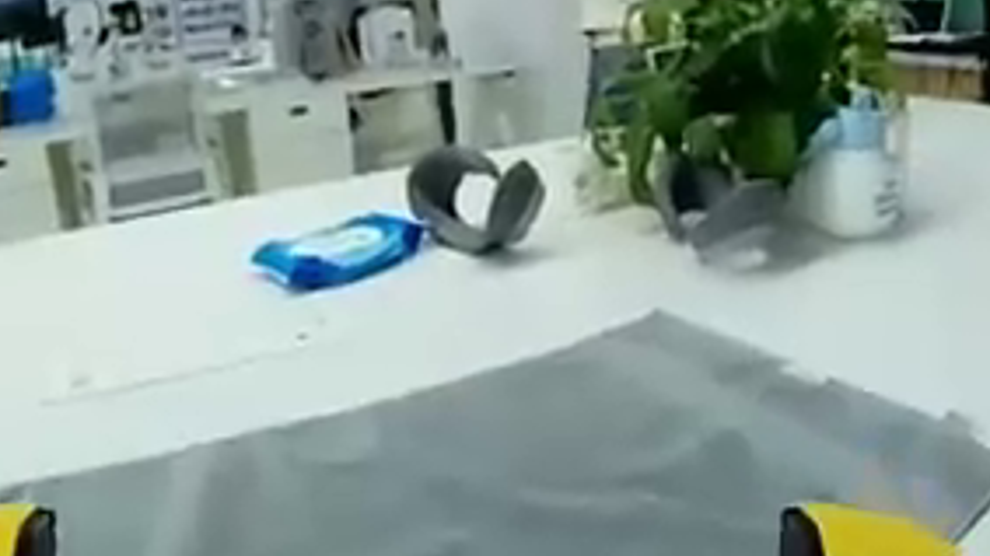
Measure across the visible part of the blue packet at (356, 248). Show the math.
Physical span ≈ 18.6 cm
Opposite edges: (267, 274), (425, 228)
Span in the image = sqrt((425 - 267)^2 + (274 - 228)^2) = 165 px
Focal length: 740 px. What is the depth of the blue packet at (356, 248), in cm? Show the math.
Depth = focal length * physical span / span in the image = 740 * 18.6 / 165 = 83.4 cm
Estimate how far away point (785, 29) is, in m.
0.716
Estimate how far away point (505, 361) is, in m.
0.555
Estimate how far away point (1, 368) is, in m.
0.576
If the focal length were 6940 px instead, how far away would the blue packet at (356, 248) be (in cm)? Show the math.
Depth = focal length * physical span / span in the image = 6940 * 18.6 / 165 = 782.3 cm
